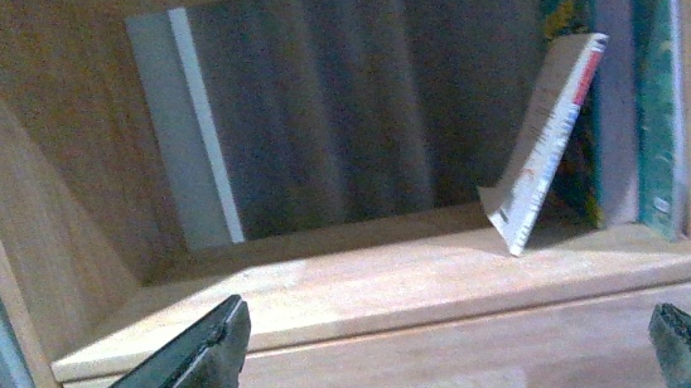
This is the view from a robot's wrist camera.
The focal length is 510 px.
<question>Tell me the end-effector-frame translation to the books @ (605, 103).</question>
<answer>Right: 179 millimetres, then down: 75 millimetres, then forward: 373 millimetres</answer>
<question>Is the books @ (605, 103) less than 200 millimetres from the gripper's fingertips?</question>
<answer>No</answer>
